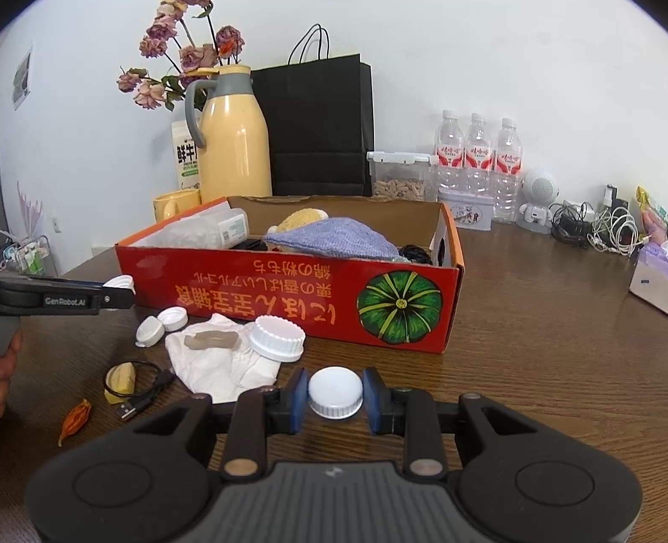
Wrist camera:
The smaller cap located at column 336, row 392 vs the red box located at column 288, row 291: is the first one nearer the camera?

yes

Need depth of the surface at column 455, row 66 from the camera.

0.532m

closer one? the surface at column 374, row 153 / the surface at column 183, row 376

the surface at column 183, row 376

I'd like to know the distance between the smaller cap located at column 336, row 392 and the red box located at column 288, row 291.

0.118m

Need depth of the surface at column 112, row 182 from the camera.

0.933m

